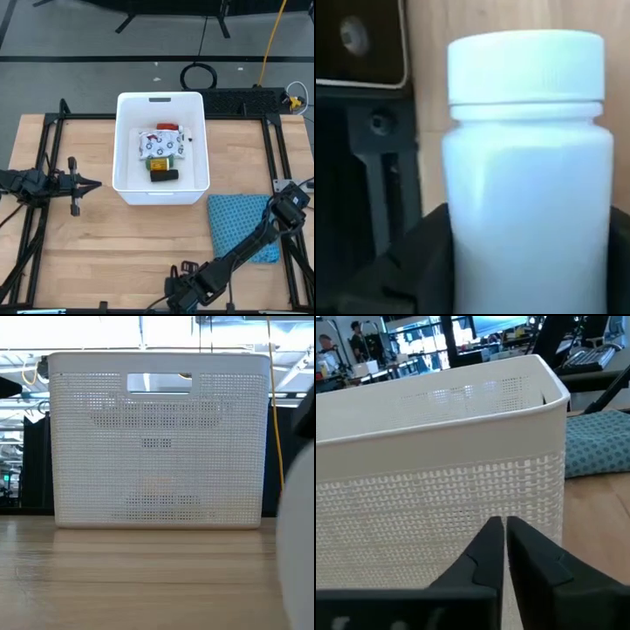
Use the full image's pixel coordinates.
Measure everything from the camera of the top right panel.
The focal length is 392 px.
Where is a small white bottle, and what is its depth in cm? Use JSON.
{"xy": [528, 199], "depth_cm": 7.7}
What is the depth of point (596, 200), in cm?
8.1
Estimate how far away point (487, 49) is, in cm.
7.6
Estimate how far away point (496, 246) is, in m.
0.080
